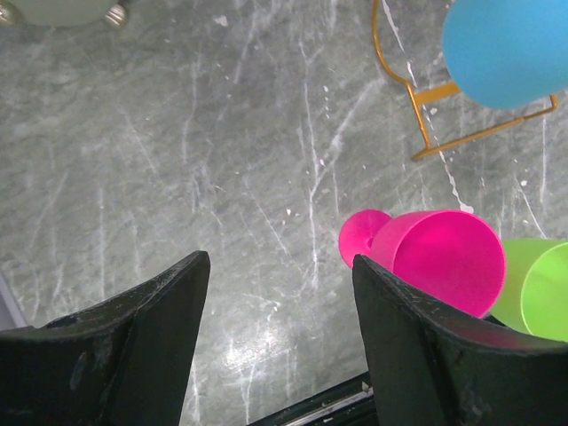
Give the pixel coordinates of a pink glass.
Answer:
(444, 257)

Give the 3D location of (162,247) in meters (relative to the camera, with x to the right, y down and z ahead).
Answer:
(-0.132, 0.035, 0.383)

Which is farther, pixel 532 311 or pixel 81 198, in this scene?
pixel 81 198

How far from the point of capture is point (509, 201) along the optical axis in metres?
0.413

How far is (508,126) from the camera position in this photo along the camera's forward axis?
0.408 meters

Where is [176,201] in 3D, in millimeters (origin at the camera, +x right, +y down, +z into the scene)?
(-117, -15, 382)

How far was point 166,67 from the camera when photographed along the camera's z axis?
374 mm

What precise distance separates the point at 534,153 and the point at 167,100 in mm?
433

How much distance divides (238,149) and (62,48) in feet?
0.698

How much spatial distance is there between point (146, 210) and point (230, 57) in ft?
0.628

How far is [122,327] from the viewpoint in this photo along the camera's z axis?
7.6cm

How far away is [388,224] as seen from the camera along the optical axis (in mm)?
282

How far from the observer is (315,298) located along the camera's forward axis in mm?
399

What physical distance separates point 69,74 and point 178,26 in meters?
0.127

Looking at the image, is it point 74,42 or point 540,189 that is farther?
point 540,189

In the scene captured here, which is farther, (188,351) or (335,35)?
(335,35)

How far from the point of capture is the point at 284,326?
398mm

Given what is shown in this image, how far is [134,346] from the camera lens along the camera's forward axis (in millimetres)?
81
